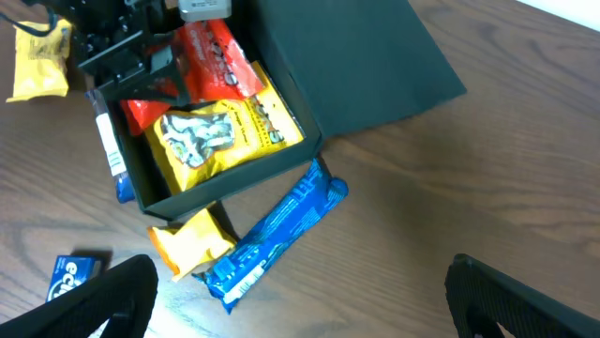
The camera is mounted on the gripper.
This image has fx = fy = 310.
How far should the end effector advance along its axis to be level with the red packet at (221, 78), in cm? Approx. 26.7 cm.
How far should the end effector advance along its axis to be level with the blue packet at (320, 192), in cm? Approx. 20.7 cm.
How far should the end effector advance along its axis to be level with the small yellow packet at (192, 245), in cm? Approx. 17.2 cm.
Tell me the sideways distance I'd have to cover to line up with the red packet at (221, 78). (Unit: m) That's 0.084 m left.
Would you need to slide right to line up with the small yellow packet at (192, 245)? no
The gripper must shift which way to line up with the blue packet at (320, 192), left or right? That's right.
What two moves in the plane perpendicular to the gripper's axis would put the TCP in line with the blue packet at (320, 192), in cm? Shift 2.2 cm right and 8.4 cm down.
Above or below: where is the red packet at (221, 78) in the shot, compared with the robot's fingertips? The red packet at (221, 78) appears above the robot's fingertips in the shot.
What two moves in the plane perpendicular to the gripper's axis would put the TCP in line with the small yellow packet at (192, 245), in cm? You'd move 10.6 cm left and 12.6 cm down.
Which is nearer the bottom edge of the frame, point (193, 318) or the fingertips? Point (193, 318) is closer to the bottom edge than the fingertips.
